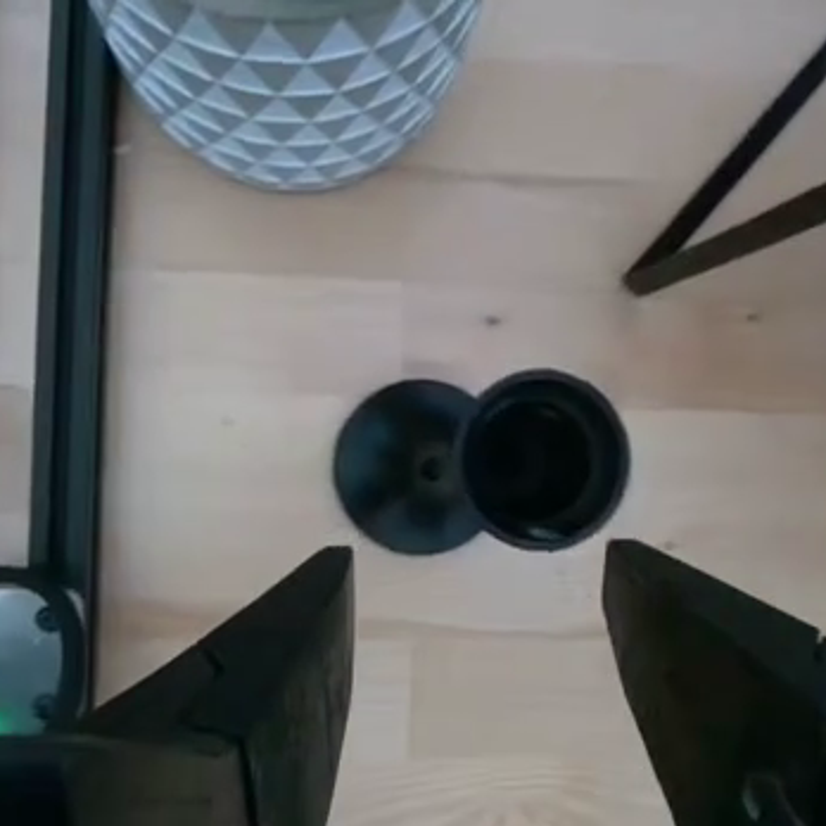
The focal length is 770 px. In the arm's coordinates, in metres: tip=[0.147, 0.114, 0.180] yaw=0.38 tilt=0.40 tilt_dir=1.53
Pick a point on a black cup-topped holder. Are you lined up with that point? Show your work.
Black cup-topped holder: at (499, 464)
Going straight down, the gripper lands at: (346, 494)
Gap right in the picture ≈ 0.015 m
Gap up in the picture ≈ 0.014 m
Picture right, in the arm's axes = (cos(yaw), sin(yaw)) = (cos(0.38), sin(0.38)) = (0.929, 0.371)
Picture up, in the arm's axes = (-sin(yaw), cos(yaw)) = (-0.371, 0.929)
Move = gap right × picture right + gap up × picture up = 0.015 × (0.929, 0.371) + 0.014 × (-0.371, 0.929) = (0.009, 0.019) m
New position = tip + move = (0.147, 0.114) + (0.009, 0.019) = (0.156, 0.133) m
Distance to move = √(0.009² + 0.019²) = 0.021 m
Lined up (within 0.02 m)? 0.021 ≥ 0.02, so no
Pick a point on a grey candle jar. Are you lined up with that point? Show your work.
Grey candle jar: at (293, 86)
Going straight down, the gripper lands at: (346, 494)
Gap right in the picture ≈ -0.023 m
Gap up in the picture ≈ 0.114 m
Picture right, in the arm's axes = (cos(yaw), sin(yaw)) = (cos(0.38), sin(0.38)) = (0.929, 0.371)
Picture up, in the arm's axes = (-sin(yaw), cos(yaw)) = (-0.371, 0.929)
Move = gap right × picture right + gap up × picture up = -0.023 × (0.929, 0.371) + 0.114 × (-0.371, 0.929) = (-0.064, 0.097) m
New position = tip + move = (0.147, 0.114) + (-0.064, 0.097) = (0.083, 0.211) m
Distance to move = √((-0.064)² + 0.097²) = 0.116 m
Lined up (within 0.02 m)? 0.116 ≥ 0.02, so no
